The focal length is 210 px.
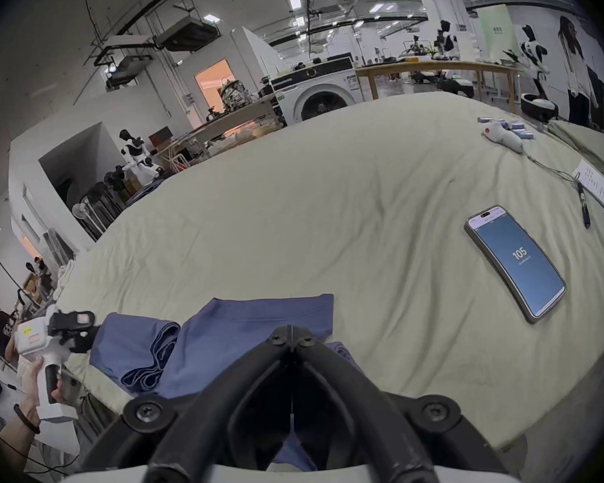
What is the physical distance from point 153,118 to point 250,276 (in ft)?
21.82

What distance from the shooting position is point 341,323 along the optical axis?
0.20 meters

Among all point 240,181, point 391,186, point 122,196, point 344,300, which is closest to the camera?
point 344,300

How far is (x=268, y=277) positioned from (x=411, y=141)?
432 millimetres

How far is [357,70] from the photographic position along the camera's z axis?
108.9 cm

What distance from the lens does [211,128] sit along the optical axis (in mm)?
1436

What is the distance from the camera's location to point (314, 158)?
494 millimetres

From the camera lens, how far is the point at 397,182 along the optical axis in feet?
1.04

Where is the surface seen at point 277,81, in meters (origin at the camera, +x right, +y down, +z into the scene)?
(-0.157, -1.100, 1.148)

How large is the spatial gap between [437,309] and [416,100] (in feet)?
3.05

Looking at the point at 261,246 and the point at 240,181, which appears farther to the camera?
the point at 240,181

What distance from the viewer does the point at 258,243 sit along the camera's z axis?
325 mm

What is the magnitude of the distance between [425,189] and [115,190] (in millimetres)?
5536

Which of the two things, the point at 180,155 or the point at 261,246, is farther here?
the point at 180,155

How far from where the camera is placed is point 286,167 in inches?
19.91

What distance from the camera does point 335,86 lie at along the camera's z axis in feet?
3.80

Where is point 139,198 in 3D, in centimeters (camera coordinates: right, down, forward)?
(-98.3, -25.7, 98.7)
